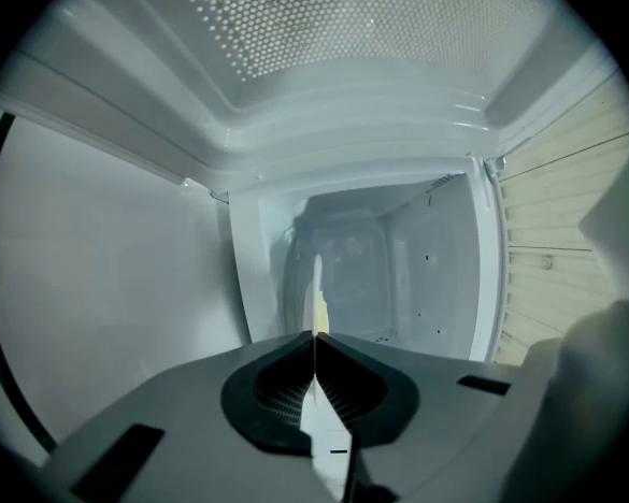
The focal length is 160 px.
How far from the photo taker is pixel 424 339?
0.220m

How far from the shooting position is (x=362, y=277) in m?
0.365

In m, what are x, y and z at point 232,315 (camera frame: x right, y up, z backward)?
(-0.070, -0.055, -0.125)

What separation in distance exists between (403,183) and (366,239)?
23.9 cm

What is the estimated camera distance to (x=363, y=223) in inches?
13.91

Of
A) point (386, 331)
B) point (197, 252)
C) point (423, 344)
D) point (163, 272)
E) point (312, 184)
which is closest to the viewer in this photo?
point (163, 272)

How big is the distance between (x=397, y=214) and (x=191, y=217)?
0.301m

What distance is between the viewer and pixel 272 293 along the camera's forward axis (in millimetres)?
126

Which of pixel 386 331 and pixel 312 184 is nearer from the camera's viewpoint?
pixel 312 184

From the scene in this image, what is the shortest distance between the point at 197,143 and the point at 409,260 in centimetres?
32.6

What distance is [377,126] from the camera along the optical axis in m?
0.076

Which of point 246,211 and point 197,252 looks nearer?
point 197,252

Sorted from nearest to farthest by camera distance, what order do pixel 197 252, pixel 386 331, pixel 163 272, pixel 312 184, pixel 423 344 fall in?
pixel 163 272, pixel 197 252, pixel 312 184, pixel 423 344, pixel 386 331

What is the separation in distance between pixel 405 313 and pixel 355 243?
0.611 ft

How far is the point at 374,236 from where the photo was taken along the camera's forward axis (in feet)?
1.171

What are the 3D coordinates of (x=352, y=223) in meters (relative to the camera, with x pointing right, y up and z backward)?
(0.084, 0.064, -0.355)

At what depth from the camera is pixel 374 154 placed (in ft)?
0.320

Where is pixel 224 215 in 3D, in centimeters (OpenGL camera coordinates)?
(-7.9, 3.2, -13.0)

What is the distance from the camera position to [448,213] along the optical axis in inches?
5.55

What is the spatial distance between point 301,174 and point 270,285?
89 mm

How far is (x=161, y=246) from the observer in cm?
7.4

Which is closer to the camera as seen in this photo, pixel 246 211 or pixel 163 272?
pixel 163 272

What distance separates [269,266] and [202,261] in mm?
51
